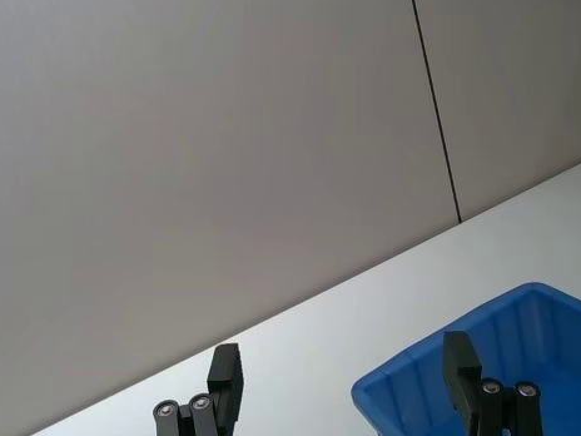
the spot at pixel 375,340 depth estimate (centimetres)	49.8
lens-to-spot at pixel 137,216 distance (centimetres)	52.0
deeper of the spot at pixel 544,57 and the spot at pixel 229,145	spot at pixel 544,57
